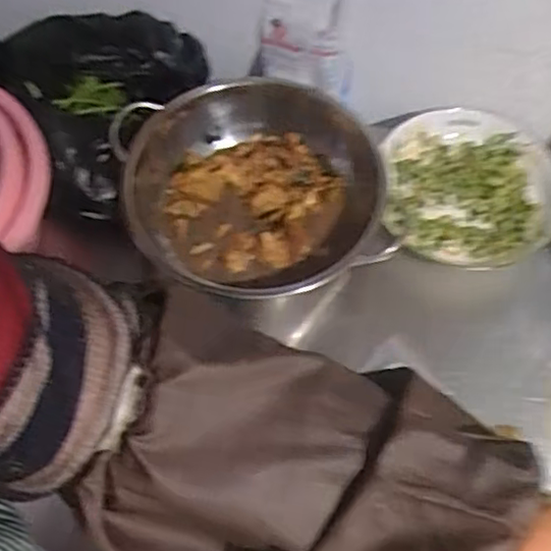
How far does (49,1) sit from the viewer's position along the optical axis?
91.4 cm

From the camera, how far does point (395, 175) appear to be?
0.761 m

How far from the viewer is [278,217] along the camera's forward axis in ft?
2.357

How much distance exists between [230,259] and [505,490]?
456 millimetres

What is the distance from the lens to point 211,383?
0.978ft

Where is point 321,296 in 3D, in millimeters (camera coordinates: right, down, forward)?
(48, 22, 694)

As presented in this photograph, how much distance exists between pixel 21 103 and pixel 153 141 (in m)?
0.145

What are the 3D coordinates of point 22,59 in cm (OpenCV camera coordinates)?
(-29.0, -24.8, 76.8)

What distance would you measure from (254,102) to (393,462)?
55.7 cm

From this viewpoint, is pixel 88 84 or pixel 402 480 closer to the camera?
pixel 402 480

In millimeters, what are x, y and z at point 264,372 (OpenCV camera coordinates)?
(-5, 45, 309)

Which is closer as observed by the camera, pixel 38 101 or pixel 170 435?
pixel 170 435

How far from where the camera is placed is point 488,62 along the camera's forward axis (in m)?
0.728

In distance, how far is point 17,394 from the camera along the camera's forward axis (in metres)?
0.255

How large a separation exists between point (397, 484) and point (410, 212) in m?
0.472

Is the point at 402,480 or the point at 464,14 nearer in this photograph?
the point at 402,480

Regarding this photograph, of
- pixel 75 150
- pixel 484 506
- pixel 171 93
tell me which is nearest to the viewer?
pixel 484 506

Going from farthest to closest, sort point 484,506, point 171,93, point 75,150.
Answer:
point 171,93 → point 75,150 → point 484,506

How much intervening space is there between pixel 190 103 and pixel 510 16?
354mm

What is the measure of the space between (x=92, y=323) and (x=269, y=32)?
0.561 m

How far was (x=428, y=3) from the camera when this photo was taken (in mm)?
670

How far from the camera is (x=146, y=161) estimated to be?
770 mm

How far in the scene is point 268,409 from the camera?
1.005 feet
